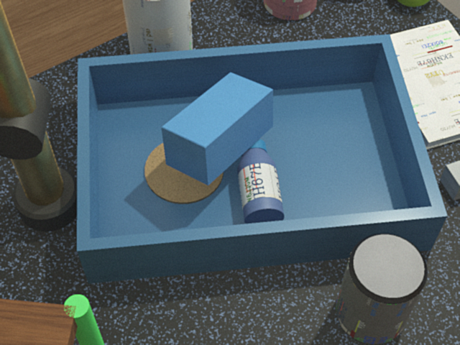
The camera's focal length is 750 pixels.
Is the bottle at 259,186 more in the foreground than the can at 380,287? Write 1 for yes and 0 for no.

0

What's the z-distance of the point at 138,255 from the camera?

Roughly 769 millimeters.

Say which is more distant from the camera: the point at 326,344 or the point at 159,116.

The point at 159,116.

Estimate the distance from the camera to the point at 166,40.

Roughly 924 millimeters.

Camera-to-block at 218,128 range?

Roughly 798 millimeters.

does the point at 146,65 sit further than 600 millimeters away from the lens
Write 1 for yes and 0 for no.

1

